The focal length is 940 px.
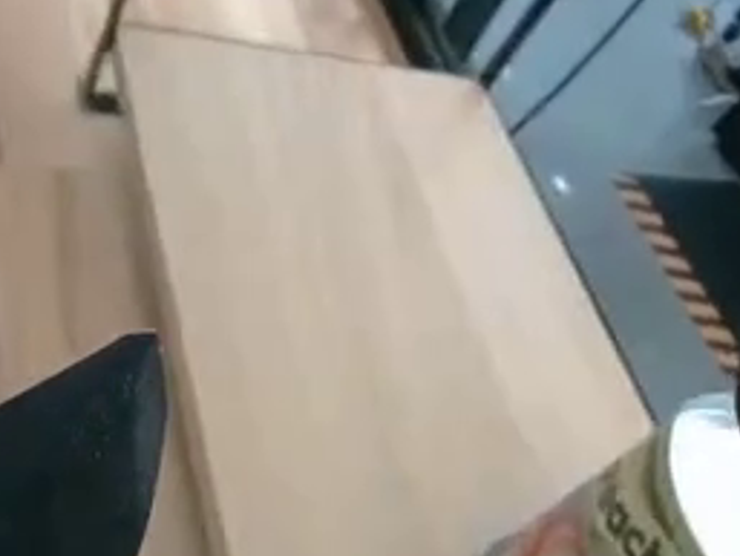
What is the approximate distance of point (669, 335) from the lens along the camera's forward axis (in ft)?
6.248

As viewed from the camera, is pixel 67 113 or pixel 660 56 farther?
pixel 660 56

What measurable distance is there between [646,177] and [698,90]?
0.600m

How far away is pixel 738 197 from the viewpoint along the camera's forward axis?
235.4 cm

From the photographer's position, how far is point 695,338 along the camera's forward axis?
193.9 centimetres

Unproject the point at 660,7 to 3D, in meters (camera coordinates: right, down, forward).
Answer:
(0.928, -0.865, 2.906)

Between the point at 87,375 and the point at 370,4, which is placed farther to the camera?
the point at 370,4

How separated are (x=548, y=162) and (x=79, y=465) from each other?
2.076m

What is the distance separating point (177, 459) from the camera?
33.9 centimetres

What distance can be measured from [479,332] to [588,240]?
1.653m

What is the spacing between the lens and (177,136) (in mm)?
368

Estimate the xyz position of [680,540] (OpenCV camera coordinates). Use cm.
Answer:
(7.6, 6.4, 23.2)

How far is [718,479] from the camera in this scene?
24.2cm

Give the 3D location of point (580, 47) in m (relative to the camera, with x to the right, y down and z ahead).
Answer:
(0.574, -0.630, 2.499)

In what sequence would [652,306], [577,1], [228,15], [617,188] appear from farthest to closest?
[577,1] → [617,188] → [652,306] → [228,15]

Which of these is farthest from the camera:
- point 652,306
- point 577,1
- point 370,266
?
point 577,1

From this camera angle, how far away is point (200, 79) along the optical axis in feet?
1.292

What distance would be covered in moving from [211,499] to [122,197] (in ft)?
0.518

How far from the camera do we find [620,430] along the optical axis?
1.255 ft

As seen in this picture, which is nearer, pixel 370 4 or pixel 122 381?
pixel 122 381

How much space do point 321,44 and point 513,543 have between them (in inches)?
12.68

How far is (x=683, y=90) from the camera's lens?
262.7 centimetres

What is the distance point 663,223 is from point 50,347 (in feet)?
6.464
